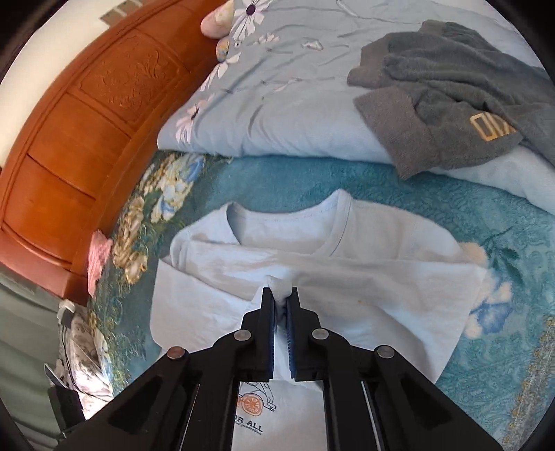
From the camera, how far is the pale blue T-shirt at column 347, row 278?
146 mm
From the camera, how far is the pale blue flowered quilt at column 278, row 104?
227 mm
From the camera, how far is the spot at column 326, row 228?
185 mm
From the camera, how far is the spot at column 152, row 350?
245 mm
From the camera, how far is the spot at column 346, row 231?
171 mm
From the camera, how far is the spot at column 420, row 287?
122 mm
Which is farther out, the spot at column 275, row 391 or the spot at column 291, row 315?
the spot at column 275, row 391
